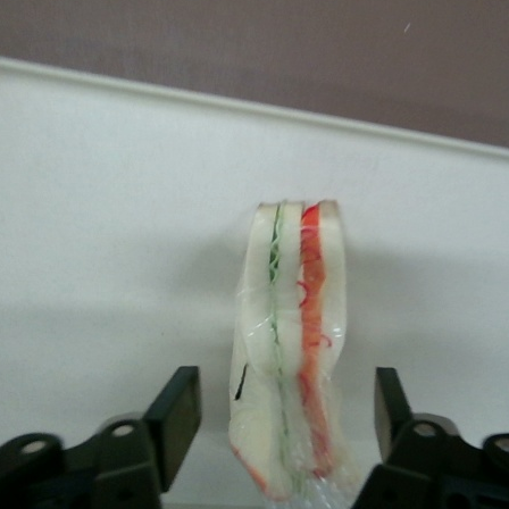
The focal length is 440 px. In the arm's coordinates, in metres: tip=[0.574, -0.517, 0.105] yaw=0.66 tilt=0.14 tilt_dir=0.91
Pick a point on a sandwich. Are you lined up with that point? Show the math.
Sandwich: at (292, 352)
Where the gripper would land: (283, 347)
Offset right in the picture ≈ 0.004 m
Offset up in the picture ≈ -0.003 m
Picture right, in the arm's axes = (cos(yaw), sin(yaw)) = (cos(0.66), sin(0.66)) = (0.790, 0.613)
Picture up, in the arm's axes = (-sin(yaw), cos(yaw)) = (-0.613, 0.790)
Move = offset right × picture right + offset up × picture up = 0.004 × (0.790, 0.613) + (-0.003) × (-0.613, 0.790) = (0.005, 0.000) m
Goal = tip + move = (0.574, -0.517) + (0.005, 0.000) = (0.579, -0.517) m
Length of the move = √(0.005² + 0.000²) = 0.005 m
Lined up (within 0.02 m)? 0.005 < 0.02, so yes
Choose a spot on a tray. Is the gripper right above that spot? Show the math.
Tray: at (92, 192)
Where the gripper would land: (283, 347)
Offset right in the picture ≈ -0.099 m
Offset up in the picture ≈ 0.071 m
Picture right, in the arm's axes = (cos(yaw), sin(yaw)) = (cos(0.66), sin(0.66)) = (0.790, 0.613)
Picture up, in the arm's axes = (-sin(yaw), cos(yaw)) = (-0.613, 0.790)
Move = offset right × picture right + offset up × picture up = -0.099 × (0.790, 0.613) + 0.071 × (-0.613, 0.790) = (-0.122, -0.005) m
Goal = tip + move = (0.574, -0.517) + (-0.122, -0.005) = (0.452, -0.522) m
Length of the move = √((-0.122)² + (-0.005)²) = 0.122 m
Lined up (within 0.02 m)? 0.122 ≥ 0.02, so no
